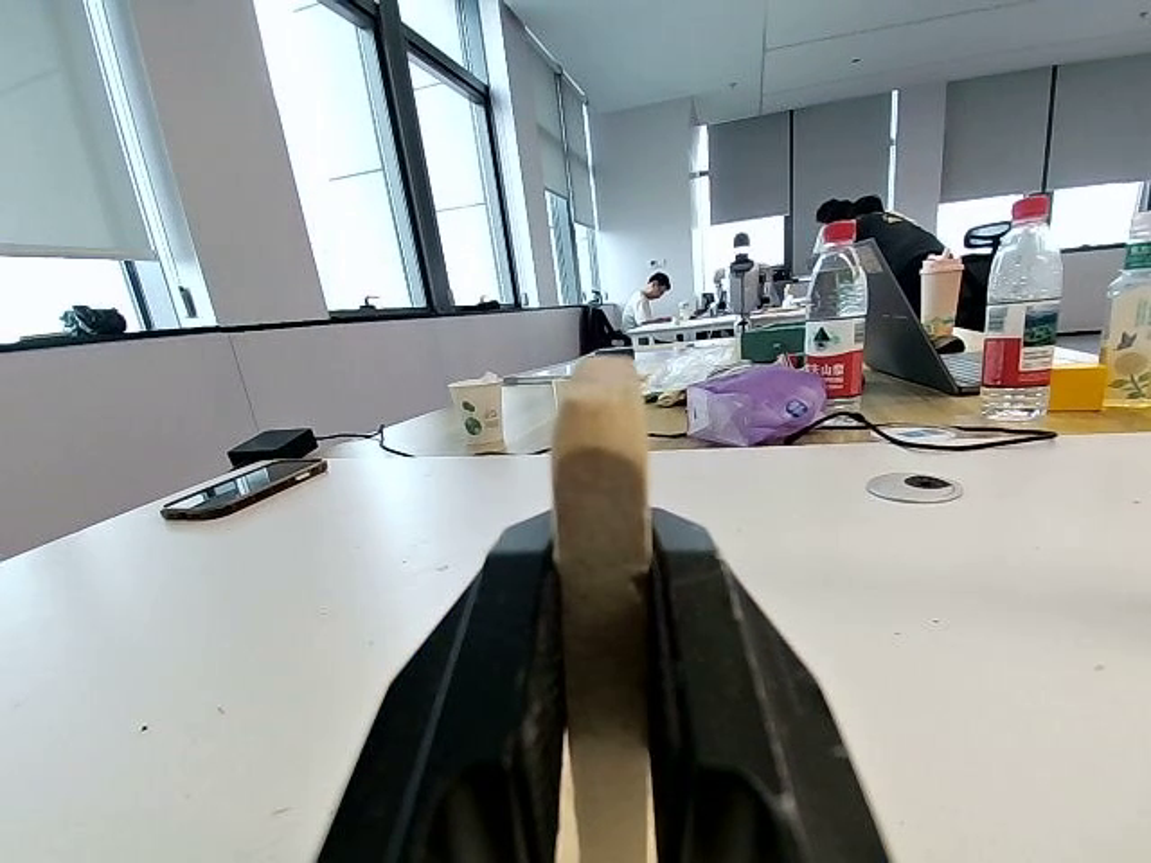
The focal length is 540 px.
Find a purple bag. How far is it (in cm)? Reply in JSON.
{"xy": [752, 405], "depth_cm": 51.6}
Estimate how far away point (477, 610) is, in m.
0.068
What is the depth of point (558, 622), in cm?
7.3
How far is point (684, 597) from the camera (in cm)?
6.7
